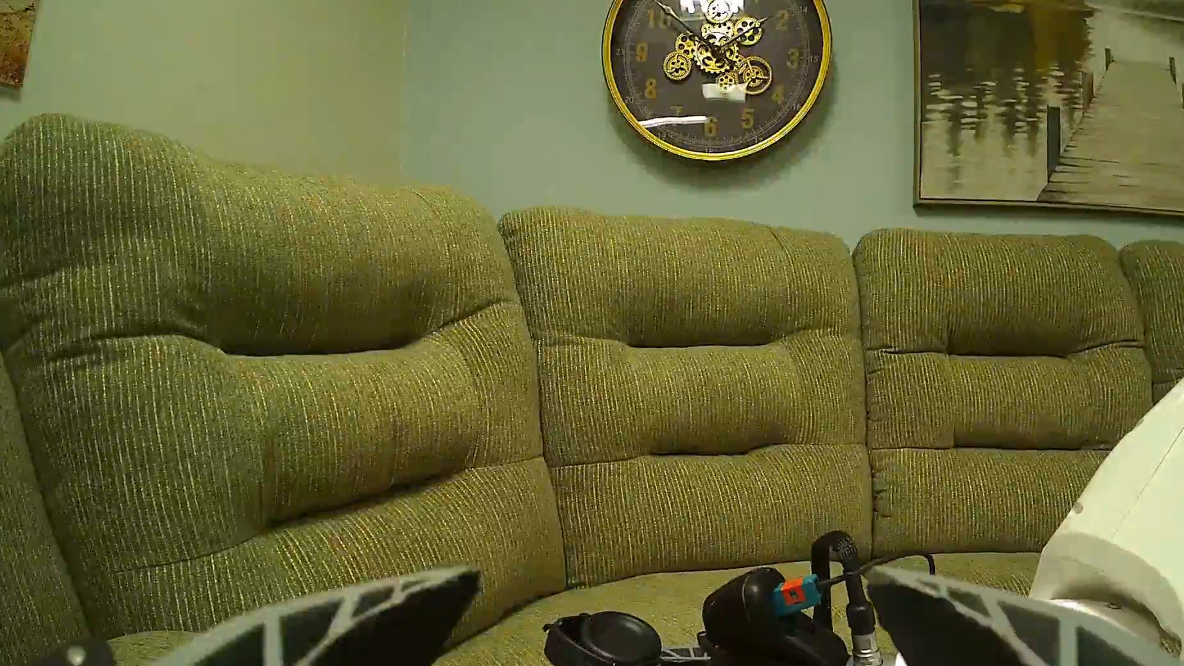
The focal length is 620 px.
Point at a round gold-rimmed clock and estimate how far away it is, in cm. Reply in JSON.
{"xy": [720, 28], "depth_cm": 157.6}
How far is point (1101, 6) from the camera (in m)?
1.45
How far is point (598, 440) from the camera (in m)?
1.06
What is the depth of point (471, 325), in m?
0.95
